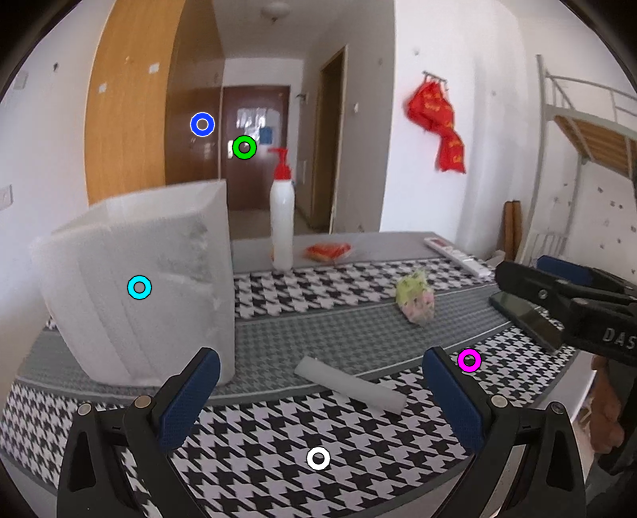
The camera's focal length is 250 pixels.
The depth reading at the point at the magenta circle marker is 24 centimeters.
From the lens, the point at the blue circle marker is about 187 centimeters away.
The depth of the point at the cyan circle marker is 13 centimeters.
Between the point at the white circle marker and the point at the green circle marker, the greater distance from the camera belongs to the point at the green circle marker.
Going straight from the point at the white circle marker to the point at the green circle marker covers 387 centimeters.
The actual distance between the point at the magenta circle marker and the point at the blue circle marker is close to 265 centimeters.
